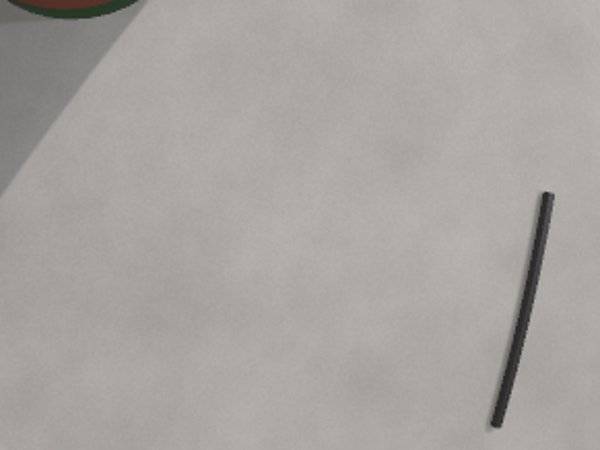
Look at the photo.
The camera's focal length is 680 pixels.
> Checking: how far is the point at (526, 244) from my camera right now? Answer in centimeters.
20.4 centimeters.
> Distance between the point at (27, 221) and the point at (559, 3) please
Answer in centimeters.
17.0 centimeters.
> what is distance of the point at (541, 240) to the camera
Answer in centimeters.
20.0 centimeters.
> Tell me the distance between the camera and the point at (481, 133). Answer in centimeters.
19.6 centimeters.
